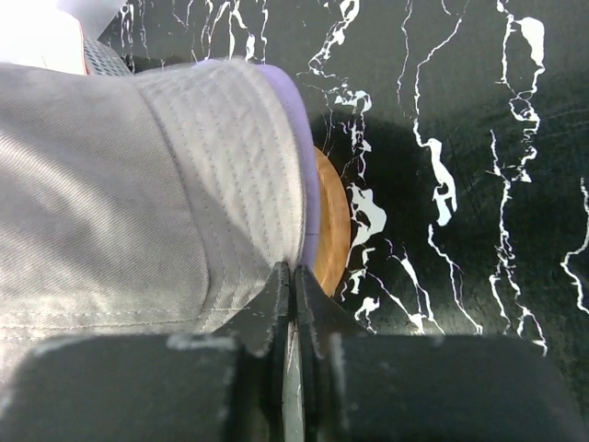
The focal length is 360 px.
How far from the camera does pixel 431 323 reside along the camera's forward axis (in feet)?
0.708

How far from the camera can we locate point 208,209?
0.469 feet

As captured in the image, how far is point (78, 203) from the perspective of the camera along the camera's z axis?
0.399 ft

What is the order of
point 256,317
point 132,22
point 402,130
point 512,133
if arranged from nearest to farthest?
point 256,317
point 512,133
point 402,130
point 132,22

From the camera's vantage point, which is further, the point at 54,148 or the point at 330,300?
the point at 54,148

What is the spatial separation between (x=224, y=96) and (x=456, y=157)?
0.134 metres

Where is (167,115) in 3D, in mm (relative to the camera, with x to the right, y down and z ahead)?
(-53, -45, 147)

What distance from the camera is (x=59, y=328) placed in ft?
0.386

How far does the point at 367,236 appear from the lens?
9.63 inches

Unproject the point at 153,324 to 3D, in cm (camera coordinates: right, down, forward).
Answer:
(-5.3, 3.6, 13.0)

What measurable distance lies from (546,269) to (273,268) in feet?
0.455

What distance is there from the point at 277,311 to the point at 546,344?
0.159 metres

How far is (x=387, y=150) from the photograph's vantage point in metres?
0.234

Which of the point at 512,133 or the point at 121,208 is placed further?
the point at 512,133

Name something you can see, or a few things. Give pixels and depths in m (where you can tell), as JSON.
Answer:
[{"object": "orange-yellow hat", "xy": [331, 221]}, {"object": "grey hat", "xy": [110, 203], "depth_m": 0.126}, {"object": "lavender hat", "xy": [308, 184], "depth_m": 0.153}]

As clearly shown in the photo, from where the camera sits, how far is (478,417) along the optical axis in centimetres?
2.9

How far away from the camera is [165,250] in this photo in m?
0.132

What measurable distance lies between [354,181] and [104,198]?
167mm
